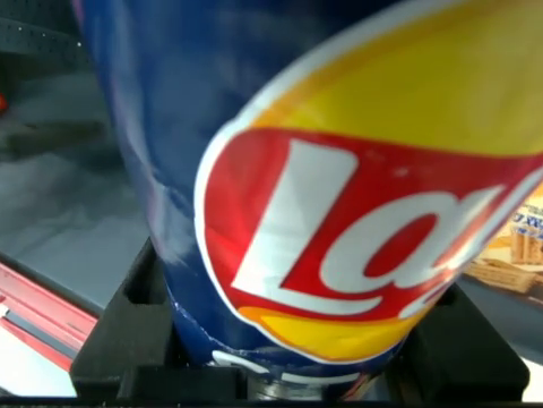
Using depth, how far is the point at (x=72, y=86) from the point at (x=17, y=206)?
a) 23.2 centimeters
b) 10.6 centimeters
Answer: a) 23.2 centimeters
Hey, which is nearer the camera, the point at (x=201, y=87) or the point at (x=123, y=206)?
a) the point at (x=201, y=87)
b) the point at (x=123, y=206)
Answer: a) the point at (x=201, y=87)
Camera distance of the point at (x=17, y=206)?
a) 78.1 centimeters
b) 39.2 centimeters
c) 110.2 centimeters
d) 55.3 centimeters
Answer: b) 39.2 centimeters
Estimate the real-world distance between the point at (x=129, y=92) and the point at (x=201, y=87).
Answer: 1.1 centimeters
depth check: the point at (x=72, y=86) vs the point at (x=129, y=92), which is farther
a) the point at (x=72, y=86)
b) the point at (x=129, y=92)
Answer: a) the point at (x=72, y=86)
